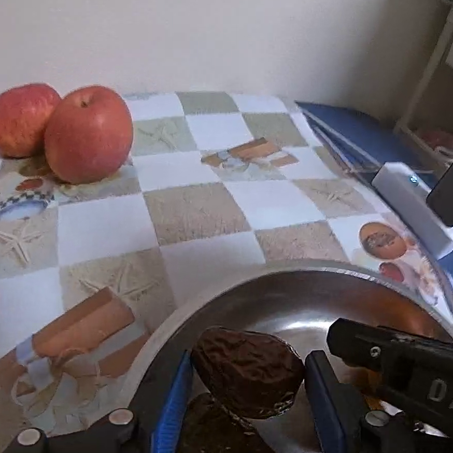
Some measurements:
Estimate the dark brown wrinkled fruit seen at (252, 372)'s real width, not how big it looks in the image. Give it in cm.
=> 3.9 cm
From the camera, how far is the dark brown wrinkled fruit seen at (252, 372) (cm)?
=> 10.3 cm
